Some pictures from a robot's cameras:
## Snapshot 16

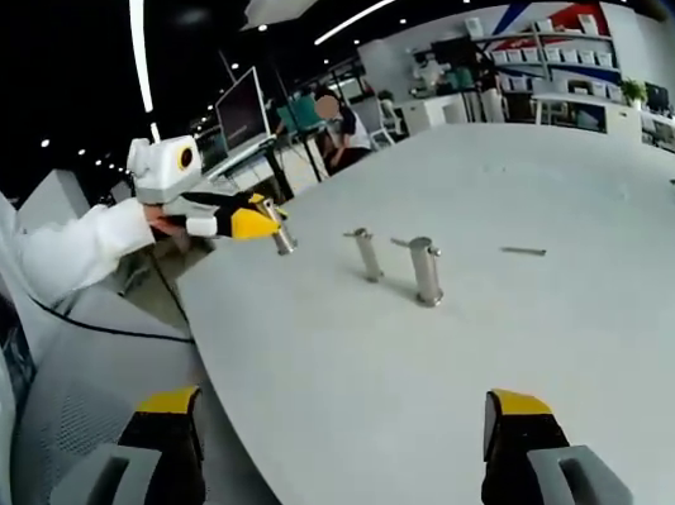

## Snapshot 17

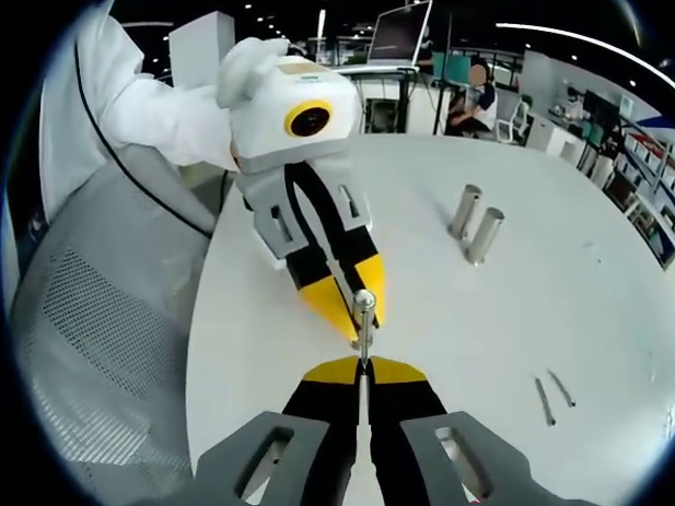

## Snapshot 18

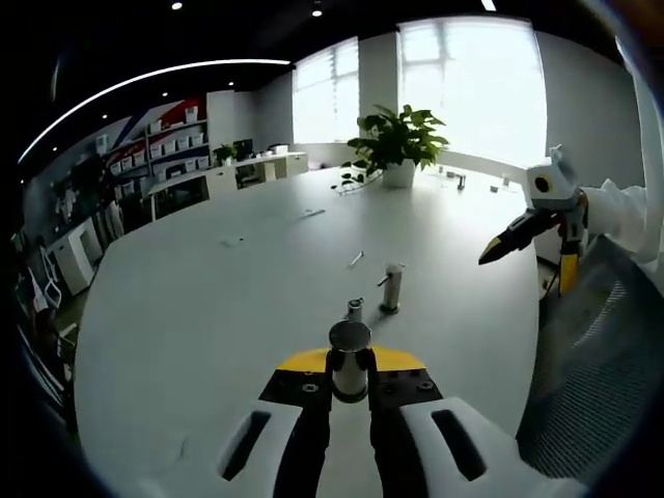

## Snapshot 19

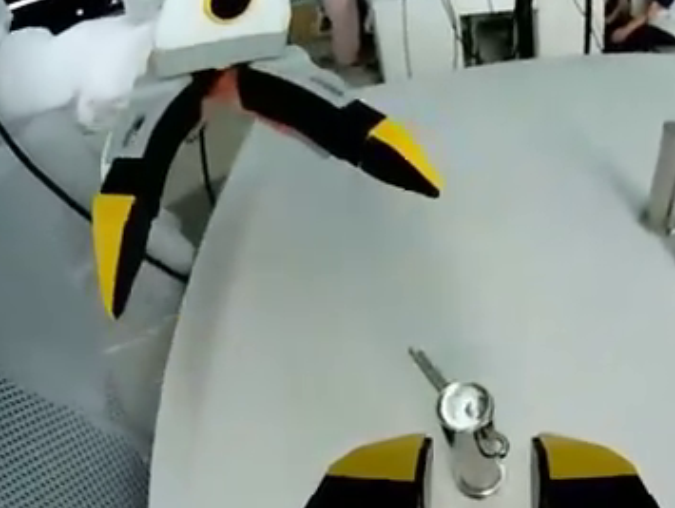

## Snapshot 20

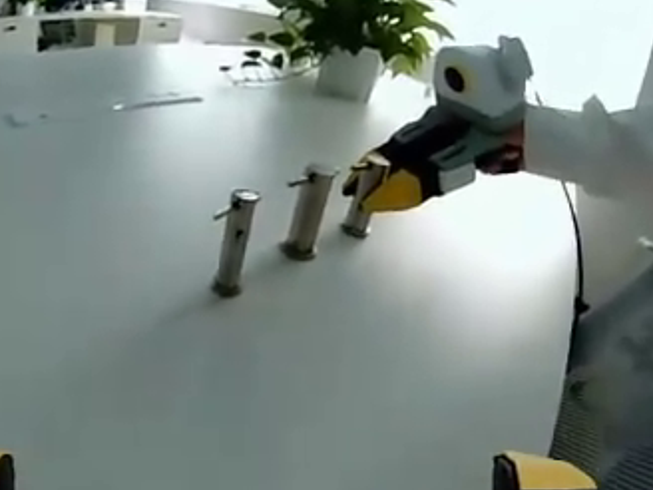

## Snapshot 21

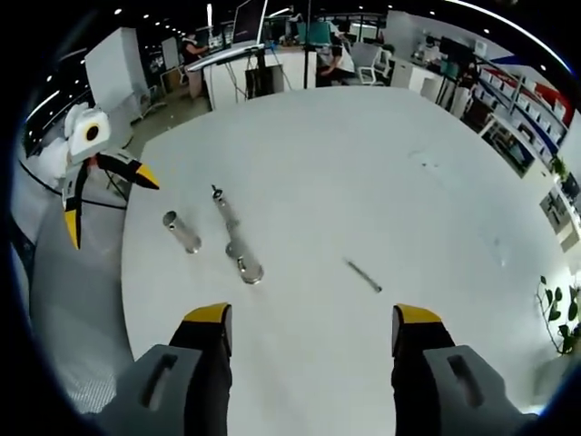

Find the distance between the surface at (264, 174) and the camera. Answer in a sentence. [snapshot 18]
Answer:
The depth is 3505 millimeters.
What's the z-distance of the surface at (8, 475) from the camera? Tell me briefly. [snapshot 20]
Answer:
Around 73 millimeters.
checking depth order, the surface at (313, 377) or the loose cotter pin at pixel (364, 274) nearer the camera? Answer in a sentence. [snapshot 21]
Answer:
It looks like the surface at (313, 377) is nearer.
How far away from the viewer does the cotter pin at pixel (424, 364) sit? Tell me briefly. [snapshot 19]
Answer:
About 162 millimeters from the camera.
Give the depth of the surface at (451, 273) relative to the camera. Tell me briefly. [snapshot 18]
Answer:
Approximately 346 millimeters.
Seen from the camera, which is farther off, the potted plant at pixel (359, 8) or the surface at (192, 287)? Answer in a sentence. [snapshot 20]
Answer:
The potted plant at pixel (359, 8) lies farther out.
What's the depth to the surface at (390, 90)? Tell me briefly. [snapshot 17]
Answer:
Close to 1563 millimeters.
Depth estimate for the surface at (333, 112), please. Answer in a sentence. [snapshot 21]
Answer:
The surface at (333, 112) sits about 440 millimeters away.
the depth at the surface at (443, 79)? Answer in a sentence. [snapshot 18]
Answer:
The depth is 1742 millimeters.
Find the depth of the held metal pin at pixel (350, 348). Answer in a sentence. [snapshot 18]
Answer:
I'd estimate 96 millimeters.
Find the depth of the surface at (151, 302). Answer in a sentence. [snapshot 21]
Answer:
I'd say 178 millimeters.
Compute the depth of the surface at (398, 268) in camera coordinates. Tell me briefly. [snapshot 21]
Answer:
Depth: 210 millimeters.
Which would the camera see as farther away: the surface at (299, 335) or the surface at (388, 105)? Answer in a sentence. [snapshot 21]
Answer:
I think the surface at (388, 105).
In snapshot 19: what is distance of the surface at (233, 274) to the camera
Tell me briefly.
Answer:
Approximately 259 millimeters.
